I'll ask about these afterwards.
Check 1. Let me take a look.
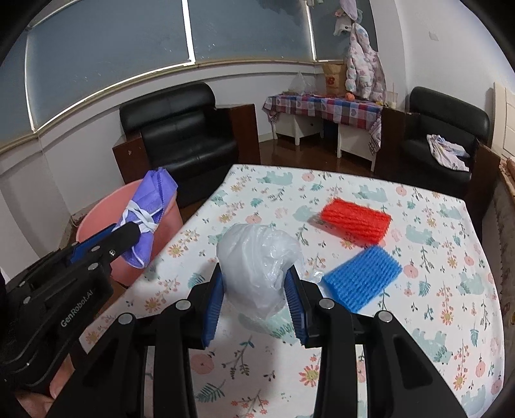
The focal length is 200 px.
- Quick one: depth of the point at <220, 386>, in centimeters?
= 11.9
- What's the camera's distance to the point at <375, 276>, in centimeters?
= 17.3
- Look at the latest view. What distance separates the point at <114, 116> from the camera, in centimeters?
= 115.8
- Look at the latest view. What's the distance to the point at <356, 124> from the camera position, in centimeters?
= 123.6
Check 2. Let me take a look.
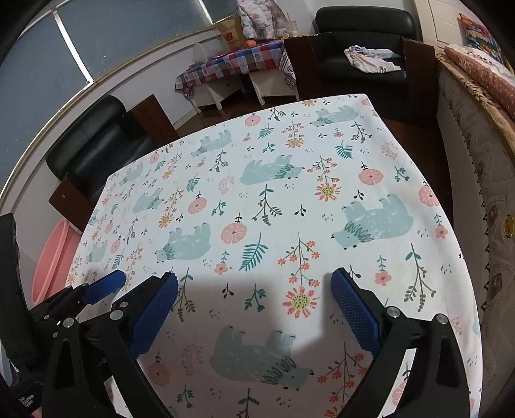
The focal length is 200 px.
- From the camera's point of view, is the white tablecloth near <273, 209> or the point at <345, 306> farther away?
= white tablecloth near <273, 209>
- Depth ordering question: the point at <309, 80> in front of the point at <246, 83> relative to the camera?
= Yes.
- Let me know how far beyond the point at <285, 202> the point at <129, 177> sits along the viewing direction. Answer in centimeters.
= 14.9
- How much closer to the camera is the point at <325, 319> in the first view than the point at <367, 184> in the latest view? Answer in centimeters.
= 7.9
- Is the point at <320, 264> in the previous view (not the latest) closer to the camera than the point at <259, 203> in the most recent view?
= No.
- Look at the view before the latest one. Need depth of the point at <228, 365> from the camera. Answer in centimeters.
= 13.5
